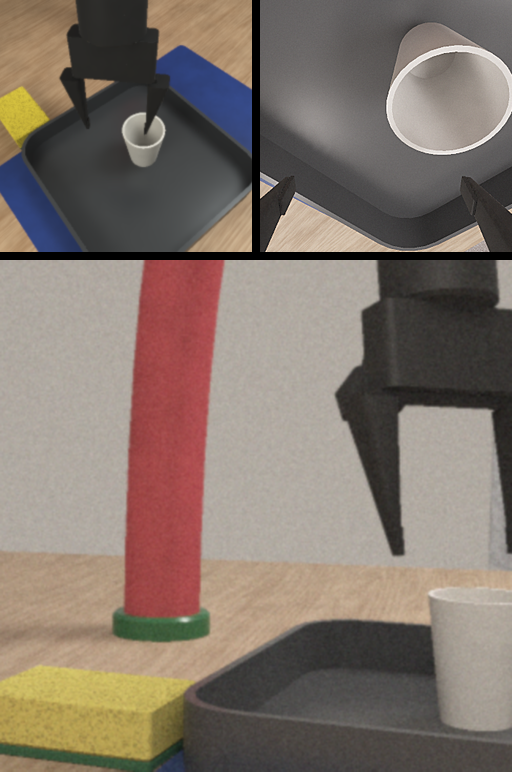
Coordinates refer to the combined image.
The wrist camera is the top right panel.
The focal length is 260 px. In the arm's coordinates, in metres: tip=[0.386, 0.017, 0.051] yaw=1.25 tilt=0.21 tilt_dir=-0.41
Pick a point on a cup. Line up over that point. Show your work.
Cup: pixel (447, 92)
Where the gripper would land: (381, 80)
Error right in the picture ≈ 0.050 m
Error up in the picture ≈ 0.006 m (measured parallel to the ground, though from here the point appears below the landing spot)
Picture right, in the arm's axes = (cos(yaw), sin(yaw)) = (cos(1.25), sin(1.25)) = (0.315, 0.949)
Picture up, in the arm's axes = (-sin(yaw), cos(yaw)) = (-0.949, 0.315)
Move = error right × picture right + error up × picture up = 0.050 × (0.315, 0.949) + 0.006 × (-0.949, 0.315) = (0.010, 0.049) m
Target = tip + move = (0.386, 0.017) + (0.010, 0.049) = (0.396, 0.066) m
Distance to move = √(0.010² + 0.049²) = 0.050 m
Already lined up (within 0.02 m)? 0.050 ≥ 0.02, so no
